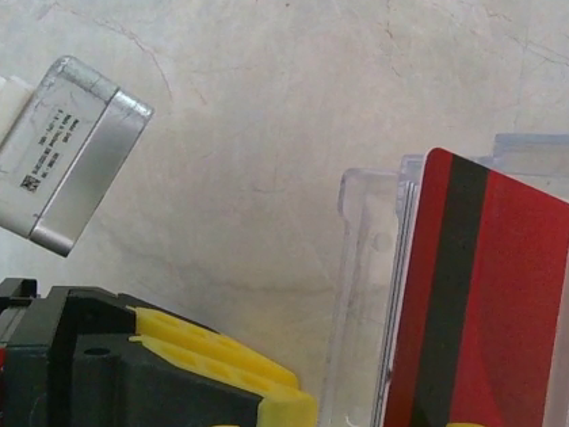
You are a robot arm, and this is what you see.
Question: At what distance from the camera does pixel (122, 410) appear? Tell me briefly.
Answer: Pixel (122, 410) lies at roughly 127 millimeters from the camera.

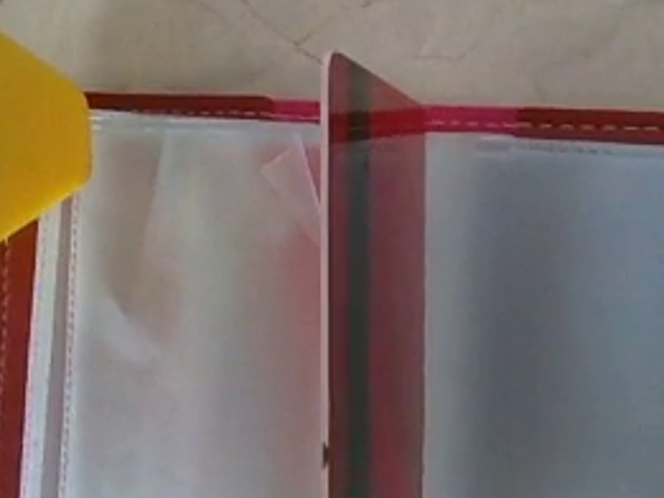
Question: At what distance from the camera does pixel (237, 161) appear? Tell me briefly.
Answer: Pixel (237, 161) lies at roughly 174 millimeters from the camera.

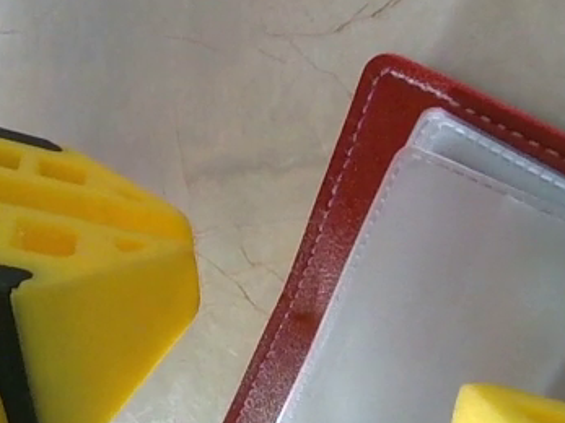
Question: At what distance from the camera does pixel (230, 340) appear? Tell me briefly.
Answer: Pixel (230, 340) lies at roughly 165 millimeters from the camera.

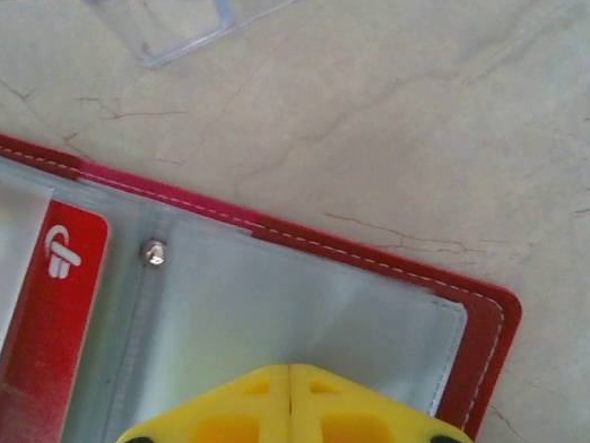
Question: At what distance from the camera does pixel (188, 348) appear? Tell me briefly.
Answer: Pixel (188, 348) lies at roughly 101 millimeters from the camera.

